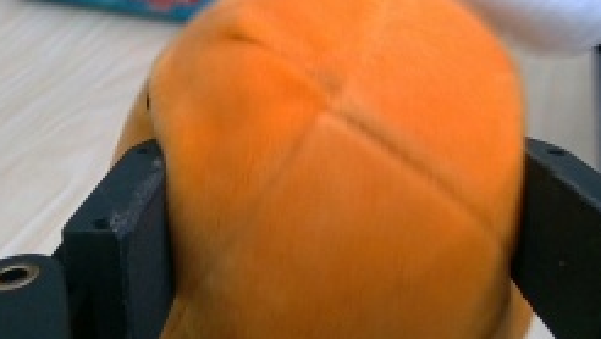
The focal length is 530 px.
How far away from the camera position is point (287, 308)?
76mm

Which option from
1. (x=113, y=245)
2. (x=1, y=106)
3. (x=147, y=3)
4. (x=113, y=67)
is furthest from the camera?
(x=147, y=3)

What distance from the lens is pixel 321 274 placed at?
7.5 centimetres

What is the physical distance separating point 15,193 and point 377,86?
0.658 ft

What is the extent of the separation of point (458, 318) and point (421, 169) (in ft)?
0.074

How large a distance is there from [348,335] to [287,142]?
0.028 meters

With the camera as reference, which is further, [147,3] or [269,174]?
[147,3]

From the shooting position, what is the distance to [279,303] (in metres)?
0.076

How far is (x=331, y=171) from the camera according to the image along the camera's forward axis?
0.074m

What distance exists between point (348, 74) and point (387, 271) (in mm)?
29

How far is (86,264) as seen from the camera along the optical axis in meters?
0.068

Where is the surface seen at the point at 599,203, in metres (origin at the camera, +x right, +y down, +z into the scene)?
(0.041, 0.005, 0.074)

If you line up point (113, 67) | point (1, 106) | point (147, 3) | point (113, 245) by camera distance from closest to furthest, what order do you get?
point (113, 245) < point (1, 106) < point (113, 67) < point (147, 3)

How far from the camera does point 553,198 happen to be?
3.26 inches

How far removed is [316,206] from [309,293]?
0.041ft

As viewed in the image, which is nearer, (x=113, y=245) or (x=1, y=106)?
(x=113, y=245)

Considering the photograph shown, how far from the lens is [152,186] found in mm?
79

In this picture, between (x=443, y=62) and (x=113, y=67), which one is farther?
(x=113, y=67)

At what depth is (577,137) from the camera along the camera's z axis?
294 millimetres

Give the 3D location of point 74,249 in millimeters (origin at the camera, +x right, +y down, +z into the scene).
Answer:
(-28, 10, 67)

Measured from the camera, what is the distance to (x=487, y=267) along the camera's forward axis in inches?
3.12

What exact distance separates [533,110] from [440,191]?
261mm

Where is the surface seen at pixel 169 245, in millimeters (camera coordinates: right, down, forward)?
(-21, 12, 85)
